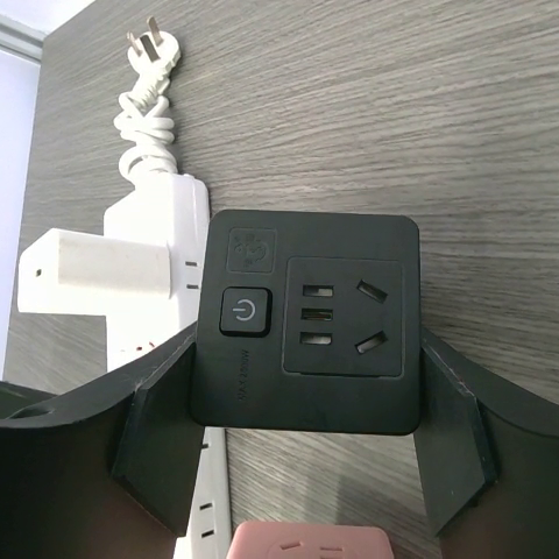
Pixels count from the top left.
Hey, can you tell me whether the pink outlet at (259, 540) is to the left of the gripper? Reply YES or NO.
YES
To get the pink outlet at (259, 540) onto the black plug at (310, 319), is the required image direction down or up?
up
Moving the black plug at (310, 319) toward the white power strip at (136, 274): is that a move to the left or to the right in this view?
left
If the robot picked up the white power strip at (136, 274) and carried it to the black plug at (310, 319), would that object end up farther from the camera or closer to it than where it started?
closer
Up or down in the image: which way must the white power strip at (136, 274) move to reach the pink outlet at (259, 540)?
down
